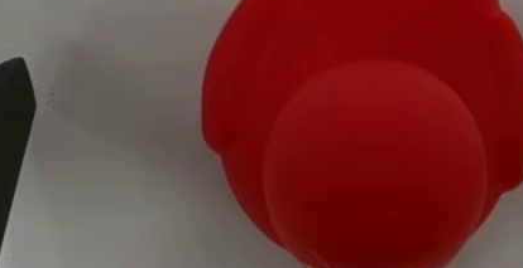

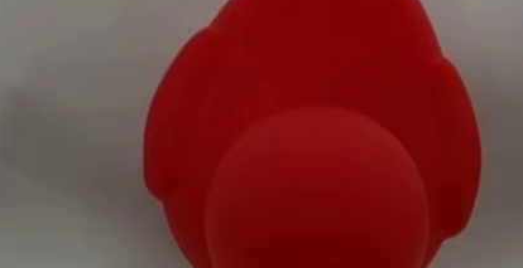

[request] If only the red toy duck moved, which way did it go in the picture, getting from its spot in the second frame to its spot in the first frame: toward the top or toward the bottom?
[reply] toward the top
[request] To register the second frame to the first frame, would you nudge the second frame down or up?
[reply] up
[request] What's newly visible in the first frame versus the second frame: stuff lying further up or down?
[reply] down
